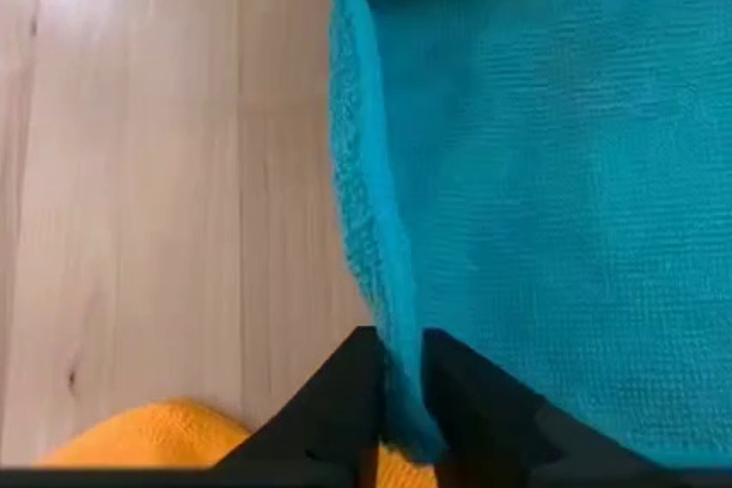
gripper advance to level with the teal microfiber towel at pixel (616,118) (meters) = 0.051
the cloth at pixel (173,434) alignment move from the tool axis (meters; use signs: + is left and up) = +0.063, -0.045
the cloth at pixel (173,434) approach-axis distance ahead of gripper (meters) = 0.035
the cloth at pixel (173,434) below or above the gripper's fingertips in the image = below
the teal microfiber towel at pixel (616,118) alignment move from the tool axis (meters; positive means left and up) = -0.057, +0.042
